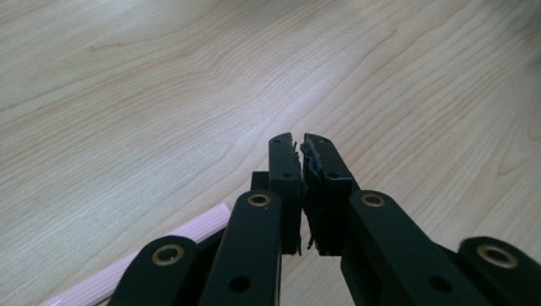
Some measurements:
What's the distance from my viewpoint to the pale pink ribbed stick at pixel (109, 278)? I'd estimate 13.3 cm.
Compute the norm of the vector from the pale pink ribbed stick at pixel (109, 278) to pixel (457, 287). About 14.4 cm apart.
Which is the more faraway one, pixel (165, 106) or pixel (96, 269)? Pixel (165, 106) is deeper.
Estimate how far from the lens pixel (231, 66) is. Pixel (231, 66) sits about 17.7 cm away.
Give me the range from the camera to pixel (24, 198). Close to 13.5 cm.
